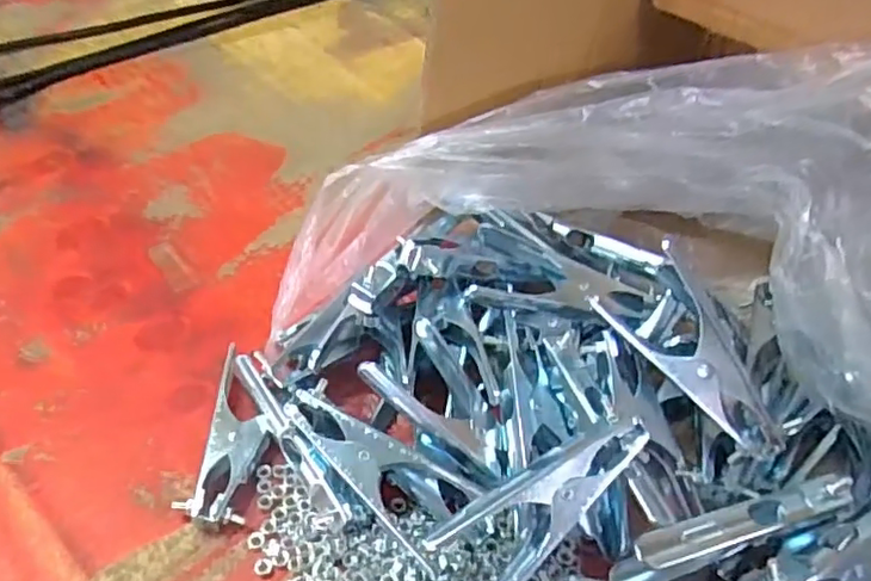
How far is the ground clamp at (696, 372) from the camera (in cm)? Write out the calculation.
Edge pixels: (600, 297), (759, 457)
Real size ≈ 13.3 cm
Size in pixels = √((759 − 600)² + (457 − 297)²) = 226 px
Focal length ≈ 690 px
Distance = focal length × real size ÷ size in pixels = 690 × 13.3 ÷ 226 = 40.6 cm
